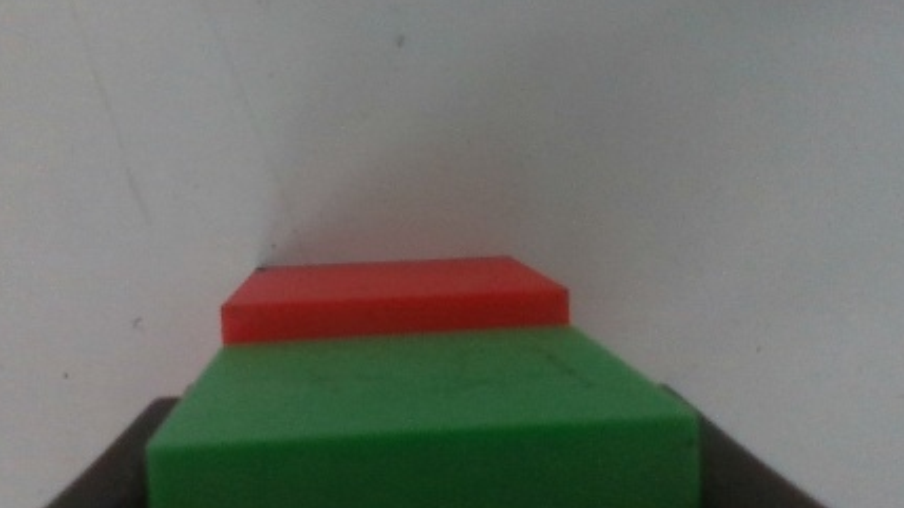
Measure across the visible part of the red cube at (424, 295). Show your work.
Physical size: about 5.6 cm
Edge pixels: (222, 307), (563, 287)
Size in pixels = sqrt((563 - 222)^2 + (307 - 287)^2) = 342 px
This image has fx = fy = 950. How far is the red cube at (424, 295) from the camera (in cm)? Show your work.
Distance = focal length * physical size / size in pixels = 950 * 5.6 / 342 = 15.6 cm
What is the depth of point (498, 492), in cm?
8.6
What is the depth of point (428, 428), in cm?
8.6
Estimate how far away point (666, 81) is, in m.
0.177
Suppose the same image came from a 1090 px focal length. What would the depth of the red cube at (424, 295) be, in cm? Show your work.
Distance = focal length * physical size / size in pixels = 1090 * 5.6 / 342 = 17.8 cm
